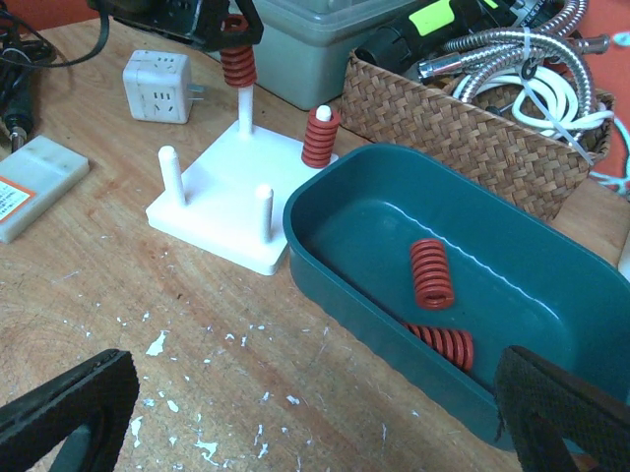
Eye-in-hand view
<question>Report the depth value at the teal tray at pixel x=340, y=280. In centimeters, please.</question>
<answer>Approximately 23.9 centimeters.</answer>
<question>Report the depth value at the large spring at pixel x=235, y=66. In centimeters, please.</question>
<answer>Approximately 32.6 centimeters.</answer>
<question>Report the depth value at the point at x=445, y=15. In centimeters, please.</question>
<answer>Approximately 39.7 centimeters.</answer>
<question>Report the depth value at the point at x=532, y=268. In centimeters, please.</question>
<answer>Approximately 31.7 centimeters.</answer>
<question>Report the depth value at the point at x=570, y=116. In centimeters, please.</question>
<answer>Approximately 36.0 centimeters.</answer>
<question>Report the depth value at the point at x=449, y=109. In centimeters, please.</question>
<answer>Approximately 36.8 centimeters.</answer>
